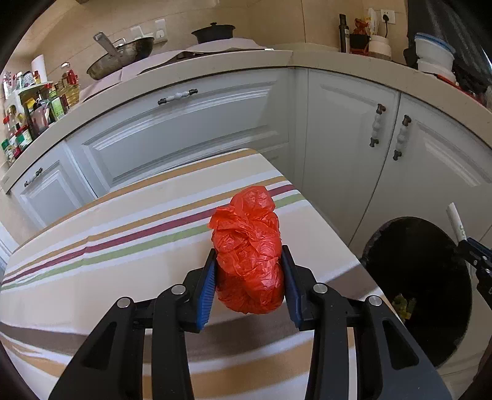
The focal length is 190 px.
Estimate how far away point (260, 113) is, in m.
0.609
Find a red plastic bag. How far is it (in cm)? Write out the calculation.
Pixel: (246, 234)
Edge pixels: (217, 254), (281, 247)
Size in pixels = sqrt((281 - 217)^2 + (254 - 247)^2) = 64 px
Physical size: about 3.6 cm
Depth = focal length * physical size / size in pixels = 190 * 3.6 / 64 = 10.7 cm
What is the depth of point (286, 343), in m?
0.108
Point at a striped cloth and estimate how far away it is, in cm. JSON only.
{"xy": [135, 242], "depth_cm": 19.0}
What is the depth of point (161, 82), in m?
0.397
